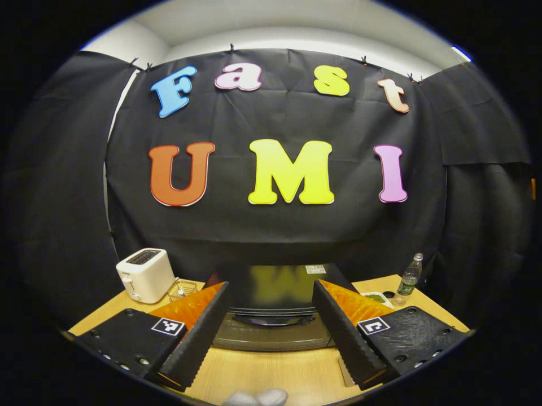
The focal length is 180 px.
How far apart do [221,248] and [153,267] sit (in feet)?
0.925

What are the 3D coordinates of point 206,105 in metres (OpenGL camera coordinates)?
(-0.281, 0.487, -0.644)

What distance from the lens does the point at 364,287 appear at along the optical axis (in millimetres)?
507

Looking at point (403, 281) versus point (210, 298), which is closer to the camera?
point (210, 298)

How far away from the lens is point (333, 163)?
0.684 meters

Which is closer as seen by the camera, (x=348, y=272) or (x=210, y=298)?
(x=210, y=298)

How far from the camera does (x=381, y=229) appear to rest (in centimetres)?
65.7

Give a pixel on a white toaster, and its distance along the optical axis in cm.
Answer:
(145,274), 37.4 cm

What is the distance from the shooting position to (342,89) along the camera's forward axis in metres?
0.671

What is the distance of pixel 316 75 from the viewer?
0.658 metres

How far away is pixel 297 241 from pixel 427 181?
2.437 ft

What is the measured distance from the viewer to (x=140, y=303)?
1.187ft

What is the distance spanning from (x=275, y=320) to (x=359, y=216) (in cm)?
57.8

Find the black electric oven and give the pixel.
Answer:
[271,333]

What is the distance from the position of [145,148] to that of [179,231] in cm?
45.4

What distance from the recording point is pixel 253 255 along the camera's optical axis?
65.7 cm

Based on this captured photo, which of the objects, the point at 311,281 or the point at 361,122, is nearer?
the point at 311,281

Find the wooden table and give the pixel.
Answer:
[265,375]

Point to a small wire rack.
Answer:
(183, 289)

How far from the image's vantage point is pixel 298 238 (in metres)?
0.660

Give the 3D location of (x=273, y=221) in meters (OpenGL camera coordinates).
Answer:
(0.009, -0.077, -0.665)
